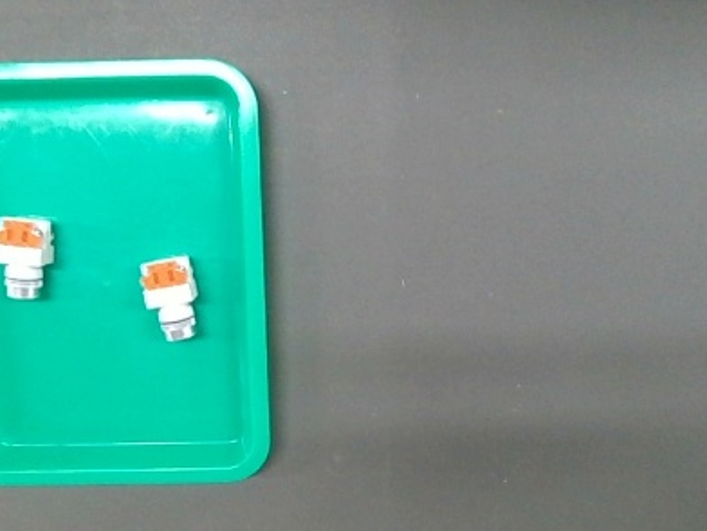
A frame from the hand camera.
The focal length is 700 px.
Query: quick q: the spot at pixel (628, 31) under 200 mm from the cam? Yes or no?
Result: No.
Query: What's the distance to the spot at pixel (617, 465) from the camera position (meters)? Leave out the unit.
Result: 0.605
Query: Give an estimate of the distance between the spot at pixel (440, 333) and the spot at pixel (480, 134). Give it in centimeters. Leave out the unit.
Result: 16.1
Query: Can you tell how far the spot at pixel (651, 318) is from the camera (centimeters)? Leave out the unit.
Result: 58.9
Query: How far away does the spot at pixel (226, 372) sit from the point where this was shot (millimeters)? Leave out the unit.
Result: 575
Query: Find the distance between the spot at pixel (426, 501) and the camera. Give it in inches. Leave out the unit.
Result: 23.6
